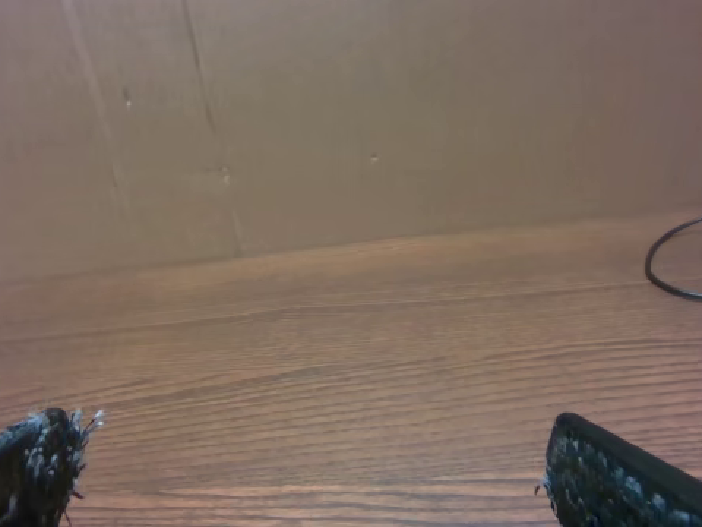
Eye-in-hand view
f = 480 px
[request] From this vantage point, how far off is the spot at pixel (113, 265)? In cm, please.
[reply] 66.1 centimetres
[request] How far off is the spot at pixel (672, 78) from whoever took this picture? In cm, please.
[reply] 55.6 centimetres
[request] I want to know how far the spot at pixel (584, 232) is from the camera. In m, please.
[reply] 0.590 metres
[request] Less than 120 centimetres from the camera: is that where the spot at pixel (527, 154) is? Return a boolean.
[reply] True
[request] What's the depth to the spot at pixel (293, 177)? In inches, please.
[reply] 23.9 inches
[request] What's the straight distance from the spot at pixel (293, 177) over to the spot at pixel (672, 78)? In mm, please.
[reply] 451 millimetres
